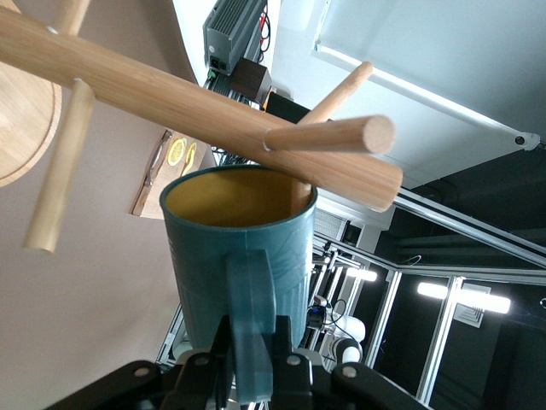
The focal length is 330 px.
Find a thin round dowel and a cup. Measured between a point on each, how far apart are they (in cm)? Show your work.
Thin round dowel: pixel (43, 234), depth ≈ 13.1 cm
Cup: pixel (240, 235), depth ≈ 13.5 cm
Difference across the image ≈ 7.9 cm
Depth difference = 13.5 - 13.1 = 0.4 cm
Distance = sqrt(difference across the image^2 + depth difference^2) = sqrt(7.9^2 + 0.4^2) = 7.9 cm
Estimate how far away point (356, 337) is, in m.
1.264
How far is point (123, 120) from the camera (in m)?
0.471
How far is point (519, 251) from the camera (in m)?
1.088
